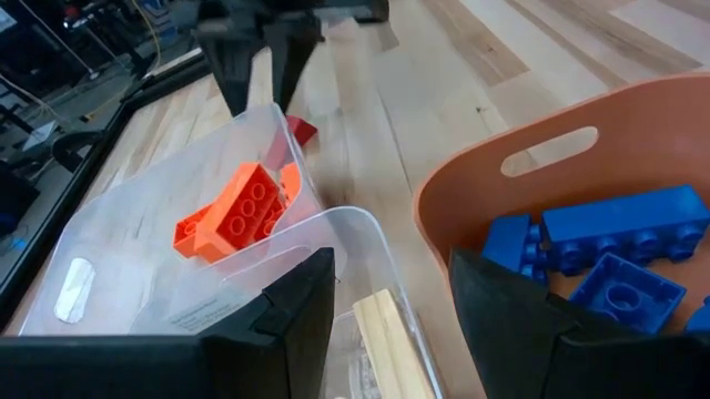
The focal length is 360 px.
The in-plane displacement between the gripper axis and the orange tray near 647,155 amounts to 130 millimeters right and 18 millimeters up.
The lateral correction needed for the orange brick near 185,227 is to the left.
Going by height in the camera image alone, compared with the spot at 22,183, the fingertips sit lower.
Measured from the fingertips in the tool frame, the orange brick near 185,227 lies 162 millimeters left, 72 millimeters down and 190 millimeters forward.
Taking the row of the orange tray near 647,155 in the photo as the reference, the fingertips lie below it.
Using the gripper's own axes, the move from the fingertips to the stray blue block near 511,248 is 65 millimeters right, 26 millimeters down and 61 millimeters forward.
